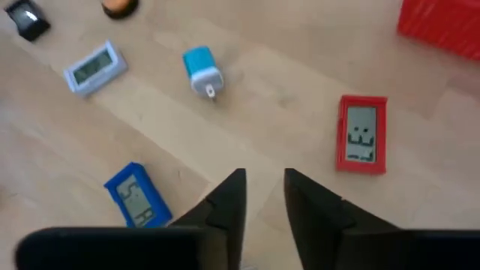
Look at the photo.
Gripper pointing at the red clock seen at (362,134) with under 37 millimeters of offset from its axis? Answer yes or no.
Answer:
No
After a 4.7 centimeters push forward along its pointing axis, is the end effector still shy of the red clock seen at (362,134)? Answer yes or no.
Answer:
Yes
